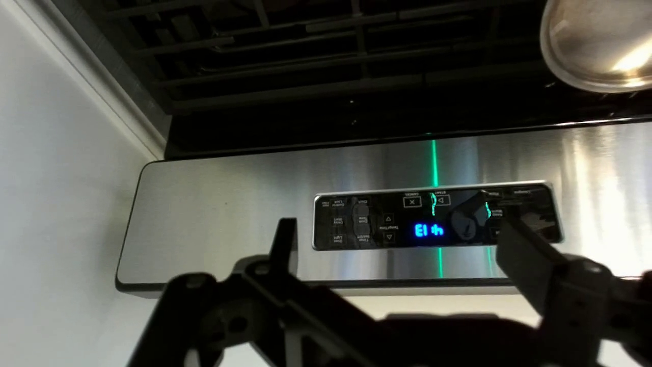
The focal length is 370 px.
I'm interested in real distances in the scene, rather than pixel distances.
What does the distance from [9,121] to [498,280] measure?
50.3 centimetres

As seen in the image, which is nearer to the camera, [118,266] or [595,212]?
[595,212]

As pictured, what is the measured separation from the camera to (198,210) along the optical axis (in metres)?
0.464

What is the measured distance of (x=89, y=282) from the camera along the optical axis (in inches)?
17.37

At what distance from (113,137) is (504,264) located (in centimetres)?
48.3

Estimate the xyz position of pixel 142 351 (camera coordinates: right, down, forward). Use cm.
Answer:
(-4.1, 3.7, 8.3)

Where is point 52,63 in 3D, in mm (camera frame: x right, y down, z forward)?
(-298, -131, 404)

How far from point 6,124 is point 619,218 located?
0.605m

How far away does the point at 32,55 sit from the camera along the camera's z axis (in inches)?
15.19

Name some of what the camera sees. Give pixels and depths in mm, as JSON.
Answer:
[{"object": "control panel", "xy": [374, 225], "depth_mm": 415}, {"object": "start button", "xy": [442, 200], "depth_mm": 409}]

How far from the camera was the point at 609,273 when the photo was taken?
11.3cm

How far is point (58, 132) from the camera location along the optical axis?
0.411 metres

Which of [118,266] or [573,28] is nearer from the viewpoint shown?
[573,28]

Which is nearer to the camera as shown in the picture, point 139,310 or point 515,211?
point 515,211

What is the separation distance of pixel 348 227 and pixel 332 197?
40mm

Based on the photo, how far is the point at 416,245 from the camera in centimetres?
39.8

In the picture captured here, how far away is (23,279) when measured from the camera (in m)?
0.374

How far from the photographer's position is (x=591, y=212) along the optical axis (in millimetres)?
377
